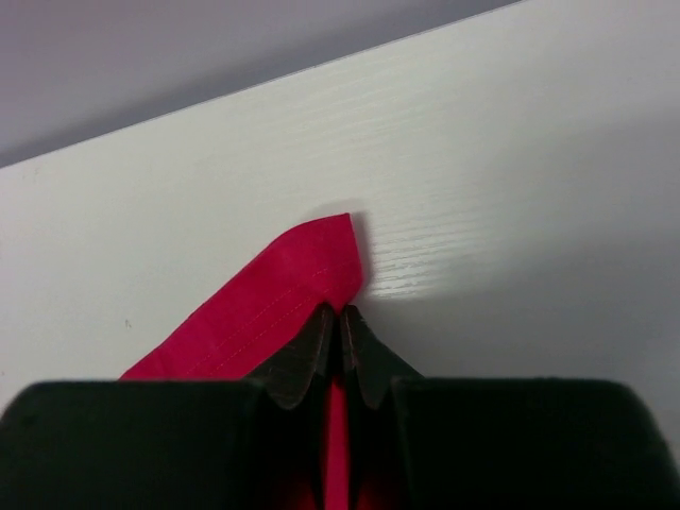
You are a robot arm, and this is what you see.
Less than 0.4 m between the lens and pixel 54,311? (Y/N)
Y
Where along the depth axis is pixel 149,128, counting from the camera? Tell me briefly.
Depth: 0.171 m.
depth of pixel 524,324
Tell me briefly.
About 0.120 m.
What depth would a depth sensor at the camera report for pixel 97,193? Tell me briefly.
Roughly 0.182 m from the viewpoint.
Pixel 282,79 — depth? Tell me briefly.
The depth is 0.148 m.
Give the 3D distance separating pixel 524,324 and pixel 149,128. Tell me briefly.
0.158 m or so.
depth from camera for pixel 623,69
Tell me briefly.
Close to 0.110 m.
